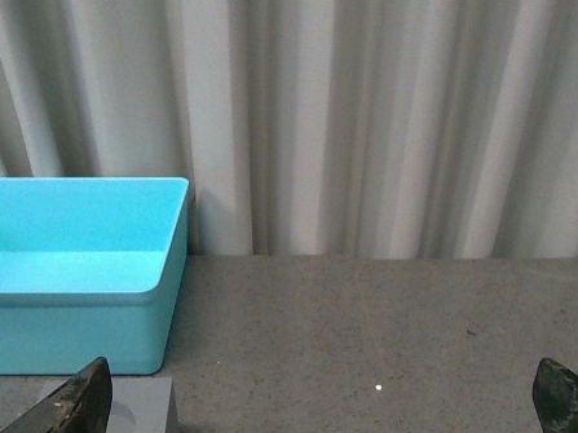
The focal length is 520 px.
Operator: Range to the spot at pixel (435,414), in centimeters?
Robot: 43.1 cm
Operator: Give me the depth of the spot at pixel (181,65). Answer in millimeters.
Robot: 592 mm
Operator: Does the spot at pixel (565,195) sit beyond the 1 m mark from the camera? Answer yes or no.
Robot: No
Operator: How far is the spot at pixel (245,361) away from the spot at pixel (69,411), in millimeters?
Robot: 420 mm
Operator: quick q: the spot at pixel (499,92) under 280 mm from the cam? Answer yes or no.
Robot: No
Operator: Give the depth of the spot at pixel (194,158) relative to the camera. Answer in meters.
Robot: 0.623 m
